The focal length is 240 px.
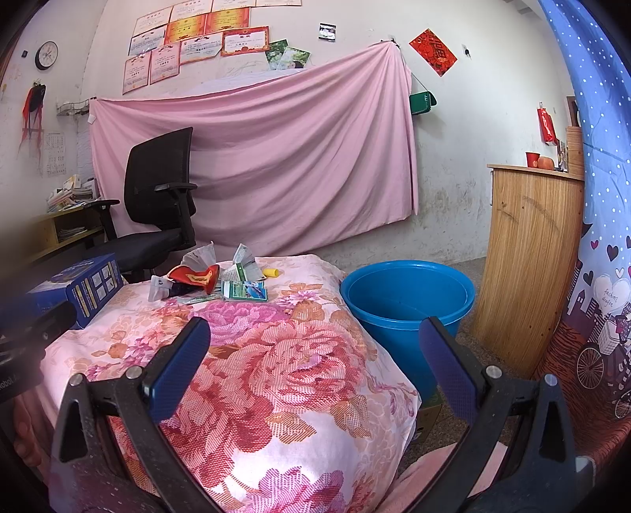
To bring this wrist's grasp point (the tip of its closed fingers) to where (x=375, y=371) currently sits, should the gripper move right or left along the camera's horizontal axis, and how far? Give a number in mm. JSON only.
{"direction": "right", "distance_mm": 65}

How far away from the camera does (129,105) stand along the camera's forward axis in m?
0.854

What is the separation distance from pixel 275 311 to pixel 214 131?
1.091m

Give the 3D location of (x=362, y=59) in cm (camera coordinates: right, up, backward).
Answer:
(28.8, 109.3, -104.0)

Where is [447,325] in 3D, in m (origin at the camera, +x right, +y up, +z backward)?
(0.204, -0.111, -0.311)

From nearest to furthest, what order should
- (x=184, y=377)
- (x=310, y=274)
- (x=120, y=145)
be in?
1. (x=184, y=377)
2. (x=310, y=274)
3. (x=120, y=145)

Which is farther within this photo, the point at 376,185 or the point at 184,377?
the point at 376,185

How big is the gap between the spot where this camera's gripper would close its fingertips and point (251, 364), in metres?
0.115

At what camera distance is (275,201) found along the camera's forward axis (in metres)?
1.194

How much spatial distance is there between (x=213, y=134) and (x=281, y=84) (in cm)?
43.2

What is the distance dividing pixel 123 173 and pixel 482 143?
232.8cm

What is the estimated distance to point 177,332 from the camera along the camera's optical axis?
24.6 centimetres

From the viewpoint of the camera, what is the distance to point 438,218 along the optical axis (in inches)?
56.47

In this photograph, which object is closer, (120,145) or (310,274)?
(310,274)

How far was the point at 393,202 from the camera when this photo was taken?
127.3 centimetres

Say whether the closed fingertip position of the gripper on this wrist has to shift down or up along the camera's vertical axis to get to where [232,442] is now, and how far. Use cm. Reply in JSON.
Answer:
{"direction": "down", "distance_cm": 8.9}

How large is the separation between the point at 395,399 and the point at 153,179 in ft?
4.052

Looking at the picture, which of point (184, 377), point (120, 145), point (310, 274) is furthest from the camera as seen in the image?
point (120, 145)

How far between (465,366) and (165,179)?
120.0 centimetres

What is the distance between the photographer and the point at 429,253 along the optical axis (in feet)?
4.907

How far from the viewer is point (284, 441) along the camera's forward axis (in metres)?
0.120

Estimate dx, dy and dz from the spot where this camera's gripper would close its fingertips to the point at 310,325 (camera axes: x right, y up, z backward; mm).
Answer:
(-3, -48, -140)

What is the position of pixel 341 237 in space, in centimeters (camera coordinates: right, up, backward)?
(16.1, 7.4, -129.7)

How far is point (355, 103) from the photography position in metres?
1.117

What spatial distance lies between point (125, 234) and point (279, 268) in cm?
108.8

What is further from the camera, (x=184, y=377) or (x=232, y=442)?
(x=232, y=442)

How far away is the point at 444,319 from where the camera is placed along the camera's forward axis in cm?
30.3
